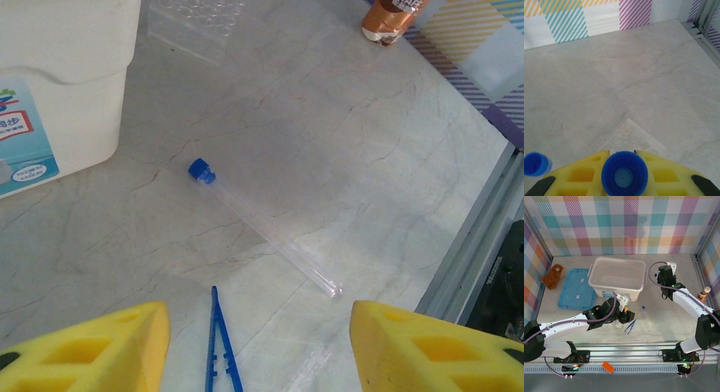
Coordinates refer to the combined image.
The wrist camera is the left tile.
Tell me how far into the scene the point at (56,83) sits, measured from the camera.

roughly 14.5 centimeters

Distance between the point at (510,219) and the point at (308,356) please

roughly 32.7 centimeters

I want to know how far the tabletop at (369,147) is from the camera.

roughly 35.8 centimeters

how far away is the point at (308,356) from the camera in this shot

roughly 23.8 centimeters

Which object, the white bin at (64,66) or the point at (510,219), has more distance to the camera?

the point at (510,219)

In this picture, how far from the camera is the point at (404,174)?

roughly 35.9 centimeters

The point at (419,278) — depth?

roughly 30.5 centimeters

